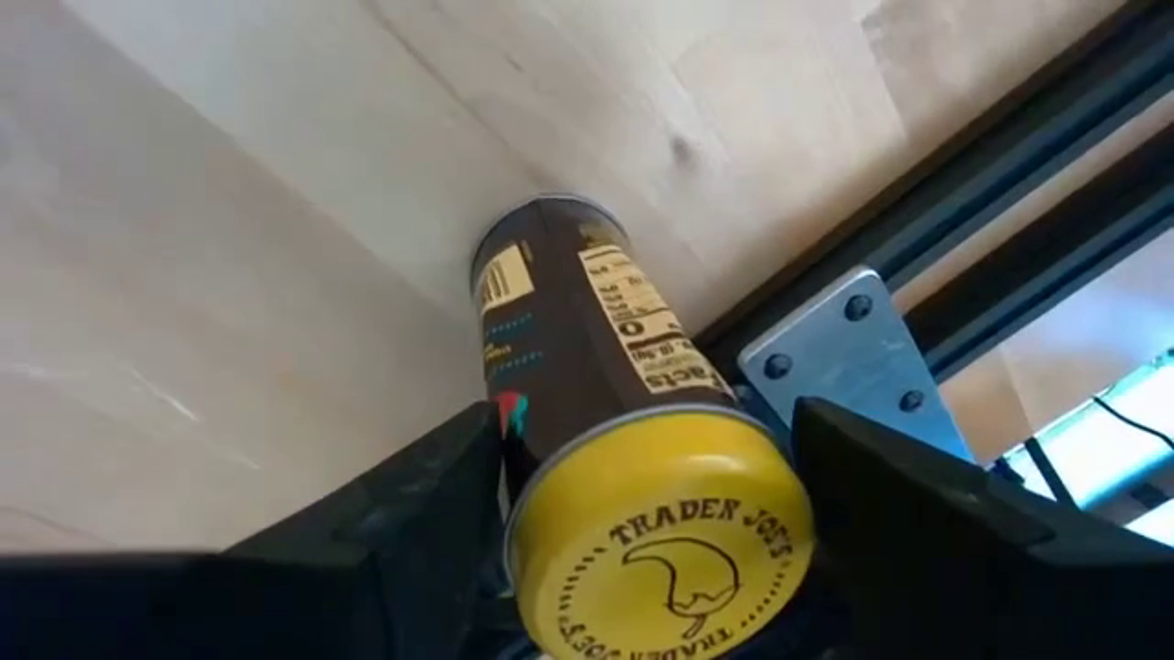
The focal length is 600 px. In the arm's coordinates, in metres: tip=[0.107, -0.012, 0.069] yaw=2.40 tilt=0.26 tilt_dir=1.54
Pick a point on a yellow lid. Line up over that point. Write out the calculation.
Yellow lid: pixel (663, 541)
Where the gripper would land: (569, 249)
Offset right in the picture ~ -0.004 m
Offset up in the picture ~ 0.003 m
Picture right, in the arm's axes = (cos(yaw), sin(yaw)) = (cos(2.40), sin(2.40)) = (-0.737, 0.675)
Picture up, in the arm's axes = (-sin(yaw), cos(yaw)) = (-0.675, -0.737)
Move = offset right * picture right + offset up * picture up = -0.004 * (-0.737, 0.675) + 0.003 * (-0.675, -0.737) = (0.001, -0.005) m
Target = tip + move = (0.107, -0.012) + (0.001, -0.005) = (0.108, -0.017) m
Length of the move = sqrt(0.001**2 + (-0.005)**2) = 0.005 m
Lined up before moving (within 0.02 m)? 0.005 < 0.02, so yes
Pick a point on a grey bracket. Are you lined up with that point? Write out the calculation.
Grey bracket: pixel (837, 354)
Where the gripper would land: (569, 249)
Offset right in the picture ~ 0.085 m
Offset up in the picture ~ -0.036 m
Picture right, in the arm's axes = (cos(yaw), sin(yaw)) = (cos(2.40), sin(2.40)) = (-0.737, 0.675)
Picture up, in the arm's axes = (-sin(yaw), cos(yaw)) = (-0.675, -0.737)
Move = offset right * picture right + offset up * picture up = 0.085 * (-0.737, 0.675) + (-0.036) * (-0.675, -0.737) = (-0.038, 0.084) m
Target = tip + move = (0.107, -0.012) + (-0.038, 0.084) = (0.069, 0.072) m
Length of the move = sqrt((-0.038)**2 + 0.084**2) = 0.092 m
Lined up (within 0.02 m)? 0.092 >= 0.02, so no
